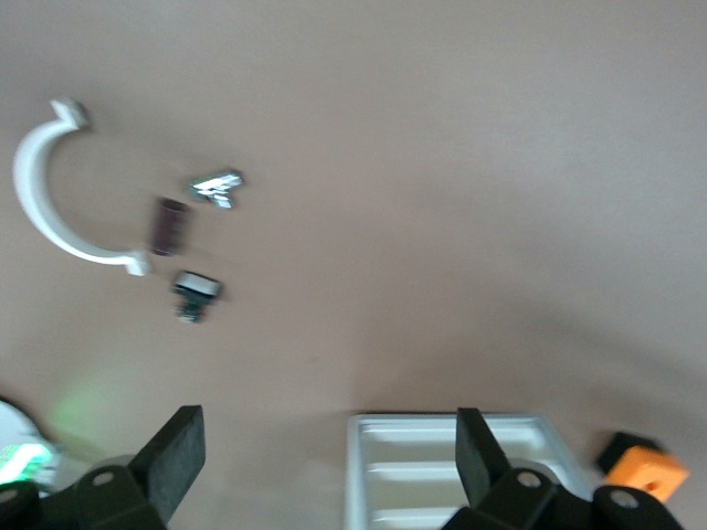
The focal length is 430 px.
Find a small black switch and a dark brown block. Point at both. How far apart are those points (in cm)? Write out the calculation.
Small black switch: at (196, 294), depth ≈ 51.1 cm
Dark brown block: at (168, 225), depth ≈ 48.8 cm
Gap in the image plane ≈ 8.3 cm
Depth gap = 51.1 − 48.8 = 2.3 cm
Distance = √(gap in the image plane² + depth gap²) = √(8.3² + 2.3²) = 8.6 cm
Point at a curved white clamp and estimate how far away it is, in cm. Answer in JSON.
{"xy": [32, 186], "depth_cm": 47.0}
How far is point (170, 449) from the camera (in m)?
0.122
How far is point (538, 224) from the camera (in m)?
0.516
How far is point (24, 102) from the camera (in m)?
0.449
